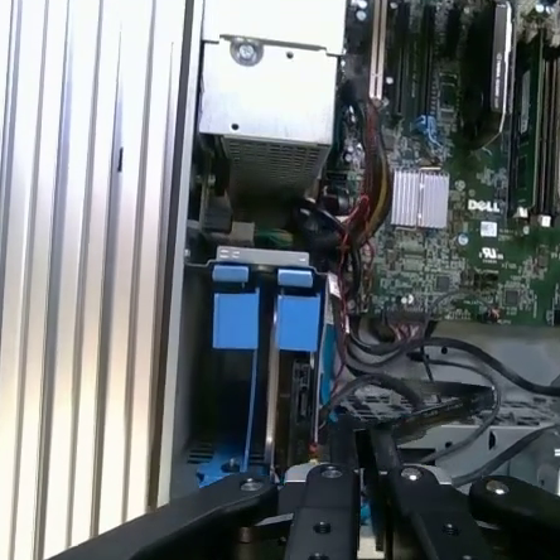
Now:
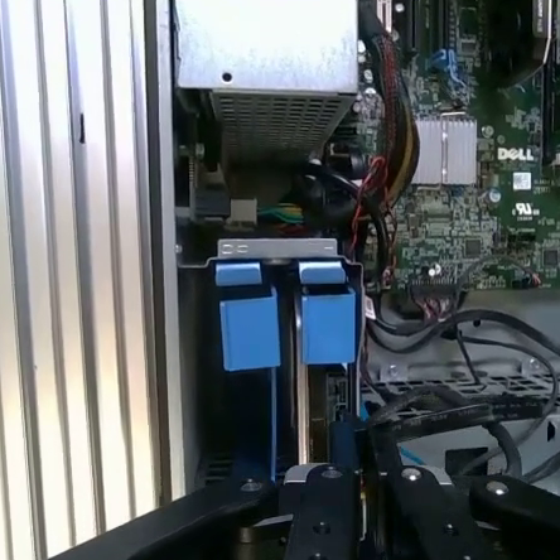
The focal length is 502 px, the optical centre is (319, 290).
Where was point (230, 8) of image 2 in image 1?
[243, 78]
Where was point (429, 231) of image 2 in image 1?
[405, 266]
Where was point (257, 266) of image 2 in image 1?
[246, 269]
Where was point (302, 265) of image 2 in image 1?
[280, 271]
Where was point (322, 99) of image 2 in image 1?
[305, 147]
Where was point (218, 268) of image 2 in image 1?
[215, 267]
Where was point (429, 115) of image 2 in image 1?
[410, 168]
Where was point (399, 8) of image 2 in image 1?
[389, 80]
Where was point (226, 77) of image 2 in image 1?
[234, 127]
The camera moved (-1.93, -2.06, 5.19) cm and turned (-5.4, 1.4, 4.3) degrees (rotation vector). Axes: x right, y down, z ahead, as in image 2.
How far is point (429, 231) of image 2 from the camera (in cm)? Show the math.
Same point in image 1: (405, 266)
Lens distortion: small
Without the rotation = (405, 266) rotated by (5.4, -1.4, -4.3) degrees = (389, 212)
Disparity in x = 389 - 429 = -40 px
Pixels from centre = 389 - 319 = 70 px
Depth = (focal length * move right - pixels from centre * move ahead) / disparity = (502 * (-1.93) - 70 * 5.19) / (-40) = (-968.86 - 363.3) / (-40) = -1332.16 / (-40) = 33.3 cm
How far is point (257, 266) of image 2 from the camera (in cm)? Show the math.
Same point in image 1: (246, 269)
Lens distortion: small
Without the rotation = (246, 269) rotated by (5.4, -1.4, -4.3) degrees = (230, 227)
Disparity in y = 227 - 266 = -39 px
Pixels from centre = 227 - 290 = -63 px
Depth = (focal length * move down - pixels from centre * move ahead) / disparity = (502 * (-2.06) - (-63) * 5.19) / (-39) = (-1034.12 - (-326.97)) / (-39) = -707.15 / (-39) = 18.1 cm
